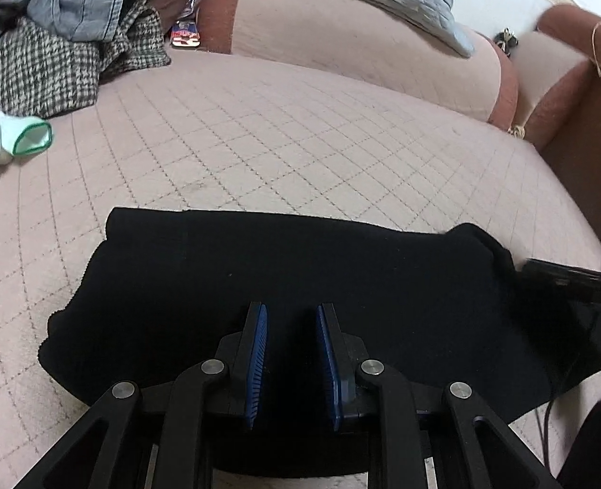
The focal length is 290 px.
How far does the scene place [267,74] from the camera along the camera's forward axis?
0.417 meters

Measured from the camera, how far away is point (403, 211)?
253 millimetres

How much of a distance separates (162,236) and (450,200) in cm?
27.9

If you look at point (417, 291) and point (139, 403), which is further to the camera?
point (417, 291)

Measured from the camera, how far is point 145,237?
5.76 inches

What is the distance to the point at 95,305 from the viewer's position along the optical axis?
11.4cm

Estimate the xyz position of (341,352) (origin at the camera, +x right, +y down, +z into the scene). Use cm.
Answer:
(1.3, 3.3, 8.5)

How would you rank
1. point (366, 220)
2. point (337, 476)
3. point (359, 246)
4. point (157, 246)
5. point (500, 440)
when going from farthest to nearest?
point (366, 220)
point (359, 246)
point (157, 246)
point (337, 476)
point (500, 440)

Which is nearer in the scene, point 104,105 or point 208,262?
point 208,262

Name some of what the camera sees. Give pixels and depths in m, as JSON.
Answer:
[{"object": "black pants", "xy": [292, 265], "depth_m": 0.152}, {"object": "padded headboard", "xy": [340, 41], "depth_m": 0.487}, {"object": "pink quilted bed", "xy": [292, 145], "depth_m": 0.281}]

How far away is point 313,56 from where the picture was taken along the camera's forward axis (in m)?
0.509

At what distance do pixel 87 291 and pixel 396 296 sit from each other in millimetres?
166

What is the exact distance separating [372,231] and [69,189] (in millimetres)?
236

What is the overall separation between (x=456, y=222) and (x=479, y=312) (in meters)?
0.125

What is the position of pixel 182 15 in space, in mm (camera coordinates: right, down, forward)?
(-249, -497, 451)

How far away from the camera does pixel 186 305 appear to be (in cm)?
12.6

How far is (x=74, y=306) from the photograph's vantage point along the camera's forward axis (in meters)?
0.111

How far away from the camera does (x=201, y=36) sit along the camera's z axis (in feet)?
1.579
